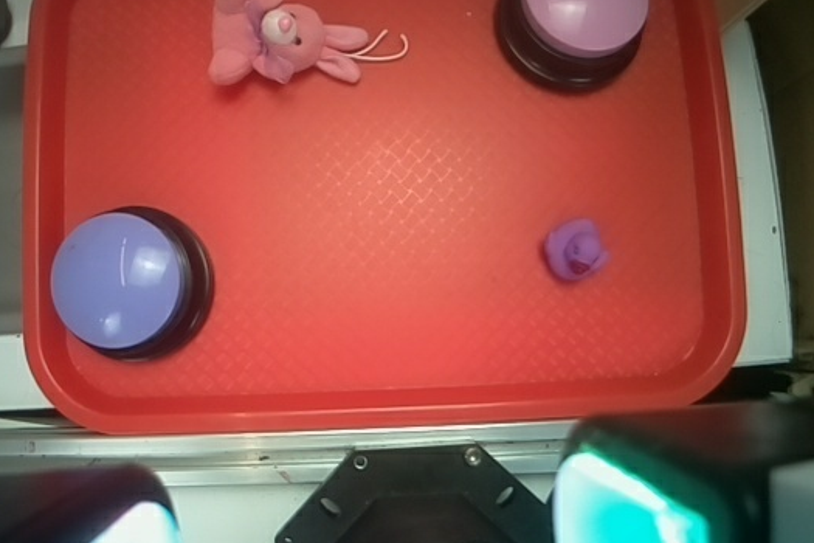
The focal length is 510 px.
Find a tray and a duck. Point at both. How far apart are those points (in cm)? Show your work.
Tray: at (369, 168), depth ≈ 32.1 cm
Duck: at (576, 250), depth ≈ 30.2 cm
Gap in the image plane ≈ 13.4 cm
Depth gap = 32.1 - 30.2 = 1.9 cm
Straight-line distance = √(gap in the image plane² + depth gap²) = √(13.4² + 1.9²) = 13.5 cm
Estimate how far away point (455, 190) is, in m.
0.321
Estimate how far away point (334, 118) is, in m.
0.322
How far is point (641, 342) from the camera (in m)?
0.317
